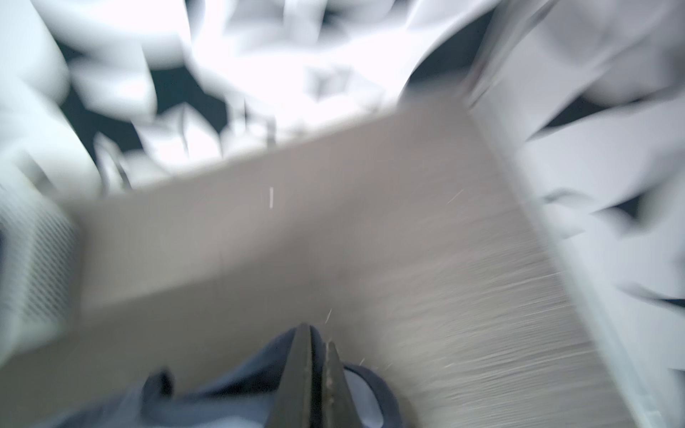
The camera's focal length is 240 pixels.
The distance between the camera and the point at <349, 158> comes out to 42.7 centimetres.
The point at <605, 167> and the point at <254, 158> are 51.8 centimetres apart.
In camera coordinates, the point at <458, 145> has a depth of 40.2 centimetres.
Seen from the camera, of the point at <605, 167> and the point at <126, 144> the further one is the point at <126, 144>.
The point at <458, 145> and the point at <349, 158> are 18.4 centimetres apart.
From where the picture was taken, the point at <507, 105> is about 40.8 centimetres away.
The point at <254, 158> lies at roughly 45.9 centimetres from the camera.
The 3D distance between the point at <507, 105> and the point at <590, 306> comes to 30.3 centimetres.
